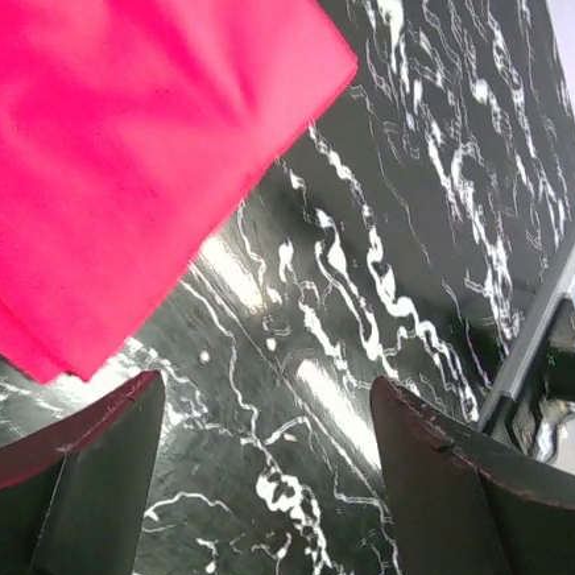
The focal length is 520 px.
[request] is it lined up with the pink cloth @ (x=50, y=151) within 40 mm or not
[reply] No
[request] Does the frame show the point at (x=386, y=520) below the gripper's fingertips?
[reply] Yes.
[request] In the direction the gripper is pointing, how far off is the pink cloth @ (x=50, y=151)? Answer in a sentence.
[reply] Looking down the gripper's axis, the fingertips are behind the pink cloth @ (x=50, y=151) by 9.8 cm.
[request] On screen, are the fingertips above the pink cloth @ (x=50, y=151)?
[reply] No.
